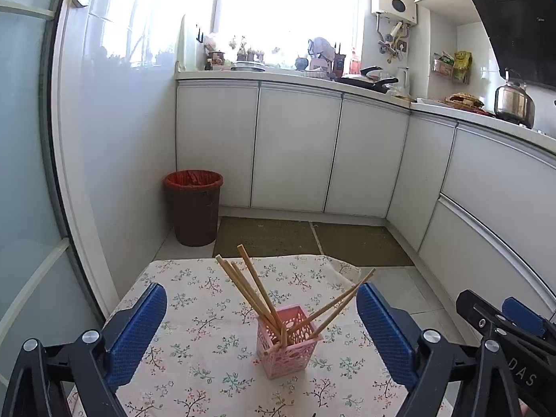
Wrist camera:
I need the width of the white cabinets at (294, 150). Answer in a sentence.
Edge to edge, the white cabinets at (294, 150) spans 39.8 cm.
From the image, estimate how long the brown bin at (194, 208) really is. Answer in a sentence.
At its longest, the brown bin at (194, 208) measures roughly 37.2 cm.
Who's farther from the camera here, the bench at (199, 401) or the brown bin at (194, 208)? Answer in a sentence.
Of the two, the bench at (199, 401) and the brown bin at (194, 208), the farther is the brown bin.
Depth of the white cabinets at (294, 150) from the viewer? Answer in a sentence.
In camera coordinates, the white cabinets at (294, 150) has a depth of 117.5 cm.
